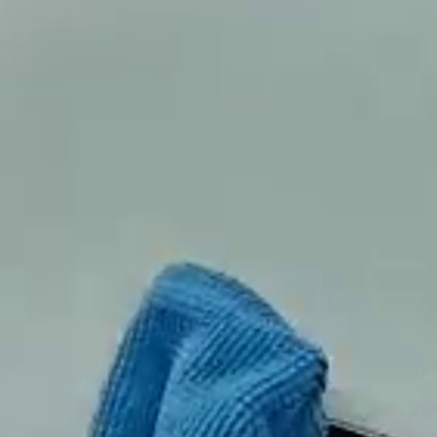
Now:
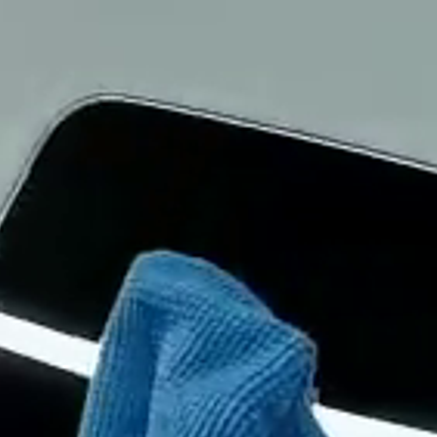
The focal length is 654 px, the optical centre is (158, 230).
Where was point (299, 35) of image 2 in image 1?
out of view
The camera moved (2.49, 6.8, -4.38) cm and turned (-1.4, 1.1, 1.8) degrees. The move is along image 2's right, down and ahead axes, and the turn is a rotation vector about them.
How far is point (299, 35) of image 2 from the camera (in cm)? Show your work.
Same point in image 1: out of view, so can't triangulate
Estimated depth ≈ 19.4 cm
